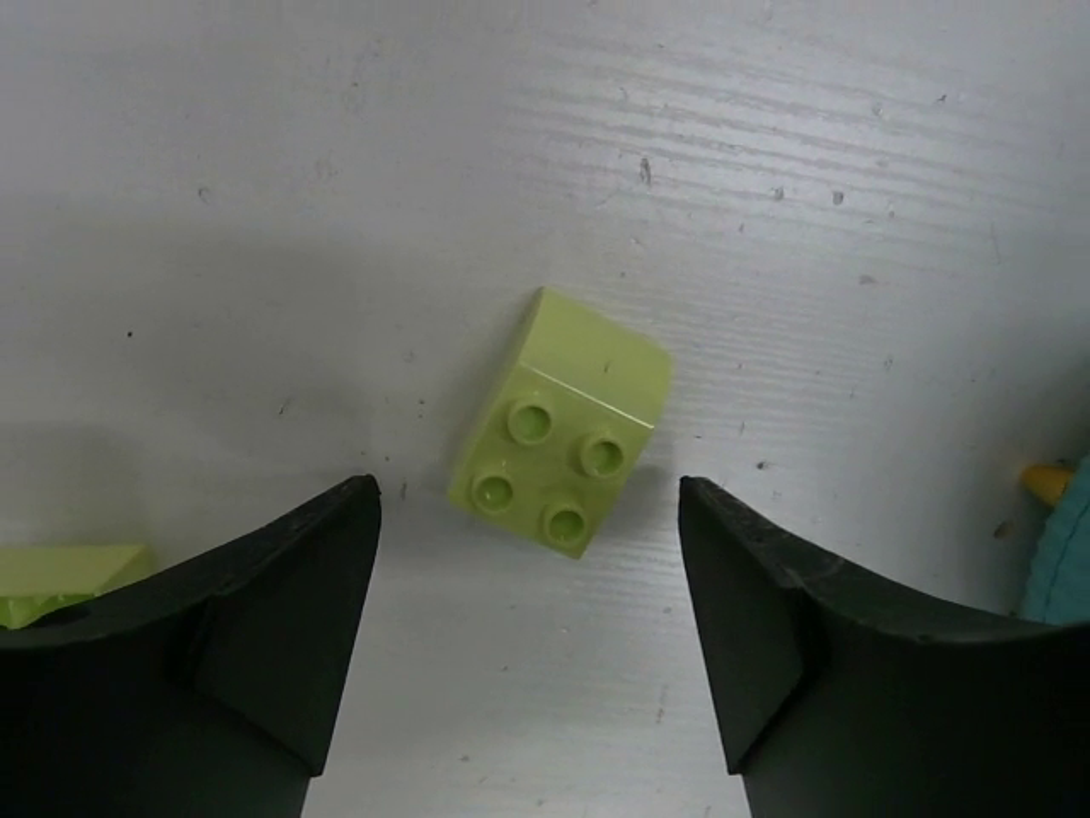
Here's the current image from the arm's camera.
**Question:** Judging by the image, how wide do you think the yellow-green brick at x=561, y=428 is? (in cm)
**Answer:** I'd say 3 centimetres.

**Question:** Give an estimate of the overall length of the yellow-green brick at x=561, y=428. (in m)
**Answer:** About 0.05 metres.

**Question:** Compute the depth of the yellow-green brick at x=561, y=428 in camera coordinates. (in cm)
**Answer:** Approximately 13 centimetres.

